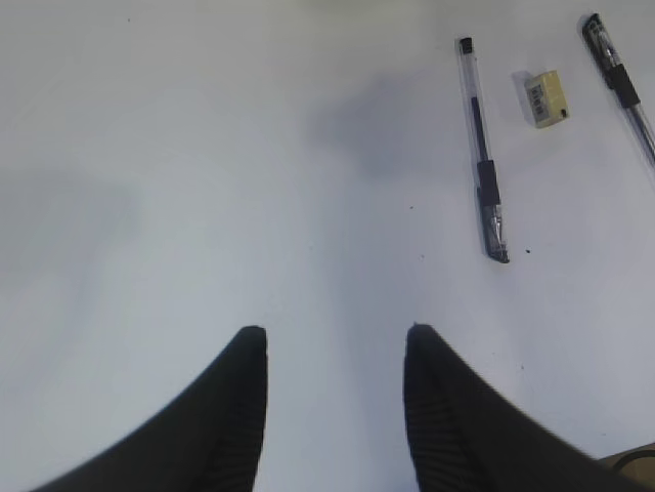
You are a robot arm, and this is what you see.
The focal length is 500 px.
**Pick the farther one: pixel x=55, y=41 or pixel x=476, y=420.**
pixel x=55, y=41

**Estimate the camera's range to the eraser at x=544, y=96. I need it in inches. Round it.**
13

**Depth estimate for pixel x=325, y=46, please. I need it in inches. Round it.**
13

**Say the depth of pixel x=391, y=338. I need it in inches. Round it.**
13

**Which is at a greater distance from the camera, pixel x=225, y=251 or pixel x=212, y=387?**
pixel x=225, y=251

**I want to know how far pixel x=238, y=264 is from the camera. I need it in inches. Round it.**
12

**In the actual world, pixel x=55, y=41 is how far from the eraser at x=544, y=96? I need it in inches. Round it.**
12

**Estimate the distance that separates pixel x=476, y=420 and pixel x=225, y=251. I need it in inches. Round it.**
10

